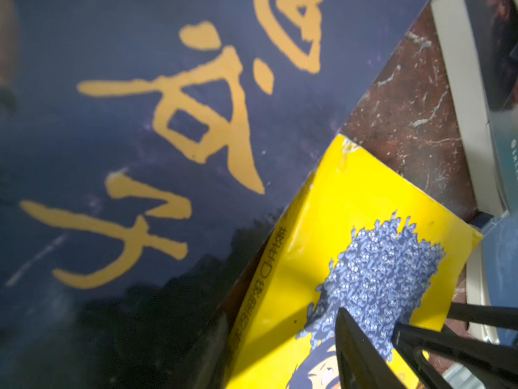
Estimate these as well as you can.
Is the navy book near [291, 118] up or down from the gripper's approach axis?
up
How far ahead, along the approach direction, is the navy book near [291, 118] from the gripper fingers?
10 mm
